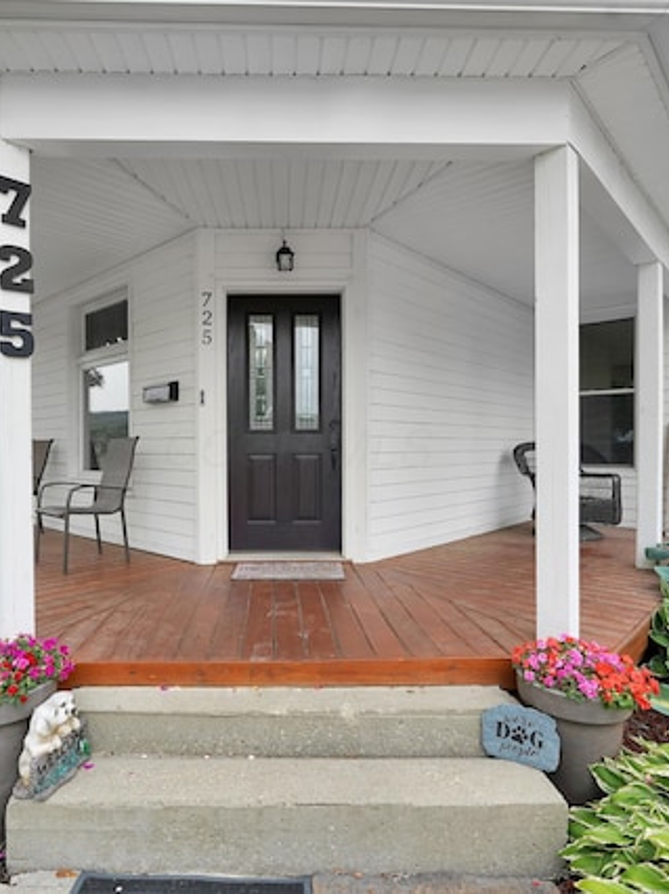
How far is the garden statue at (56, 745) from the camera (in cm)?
188.2
